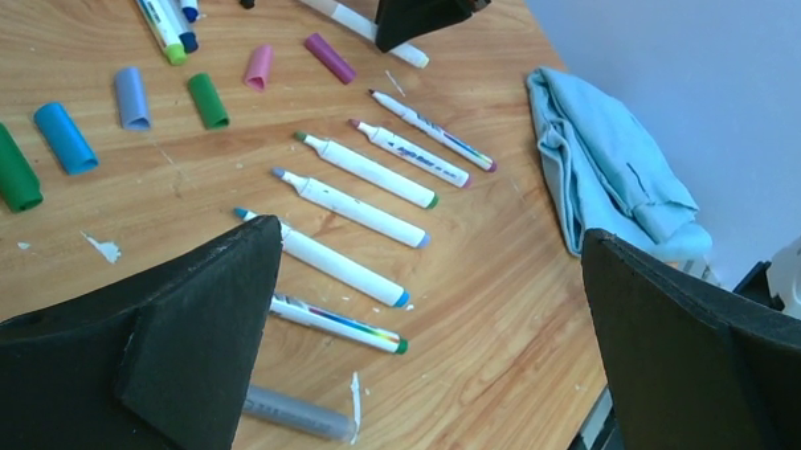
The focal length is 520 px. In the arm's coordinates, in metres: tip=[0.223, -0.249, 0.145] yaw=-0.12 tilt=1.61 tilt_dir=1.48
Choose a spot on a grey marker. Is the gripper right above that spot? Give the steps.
Grey marker: pixel (272, 405)
Spot straight below the gripper: (229, 369)
Error right in the picture ≈ 0.020 m
Error up in the picture ≈ -0.013 m
Picture right, in the arm's axes = (cos(yaw), sin(yaw)) = (cos(-0.12), sin(-0.12)) = (0.993, -0.120)
Picture up, in the arm's axes = (-sin(yaw), cos(yaw)) = (0.120, 0.993)
Move = error right * picture right + error up * picture up = 0.020 * (0.993, -0.120) + (-0.013) * (0.120, 0.993) = (0.018, -0.015) m
Goal = tip + move = (0.223, -0.249) + (0.018, -0.015) = (0.241, -0.264) m
Distance to move = sqrt(0.018^2 + (-0.015)^2) = 0.023 m
Lined up (within 0.02 m)? 0.023 >= 0.02, so no
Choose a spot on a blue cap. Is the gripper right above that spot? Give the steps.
Blue cap: pixel (77, 159)
Spot straight below the gripper: (229, 369)
Error right in the picture ≈ -0.093 m
Error up in the picture ≈ 0.060 m
Picture right, in the arm's axes = (cos(yaw), sin(yaw)) = (cos(-0.12), sin(-0.12)) = (0.993, -0.120)
Picture up, in the arm's axes = (-sin(yaw), cos(yaw)) = (0.120, 0.993)
Move = error right * picture right + error up * picture up = -0.093 * (0.993, -0.120) + 0.060 * (0.120, 0.993) = (-0.085, 0.071) m
Goal = tip + move = (0.223, -0.249) + (-0.085, 0.071) = (0.138, -0.178) m
Distance to move = sqrt((-0.085)^2 + 0.071^2) = 0.111 m
Lined up (within 0.02 m)? 0.111 >= 0.02, so no
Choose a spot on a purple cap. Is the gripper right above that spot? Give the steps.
Purple cap: pixel (322, 50)
Spot straight below the gripper: (229, 369)
Error right in the picture ≈ -0.004 m
Error up in the picture ≈ 0.220 m
Picture right, in the arm's axes = (cos(yaw), sin(yaw)) = (cos(-0.12), sin(-0.12)) = (0.993, -0.120)
Picture up, in the arm's axes = (-sin(yaw), cos(yaw)) = (0.120, 0.993)
Move = error right * picture right + error up * picture up = -0.004 * (0.993, -0.120) + 0.220 * (0.120, 0.993) = (0.022, 0.219) m
Goal = tip + move = (0.223, -0.249) + (0.022, 0.219) = (0.245, -0.030) m
Distance to move = sqrt(0.022^2 + 0.219^2) = 0.220 m
Lined up (within 0.02 m)? 0.220 >= 0.02, so no
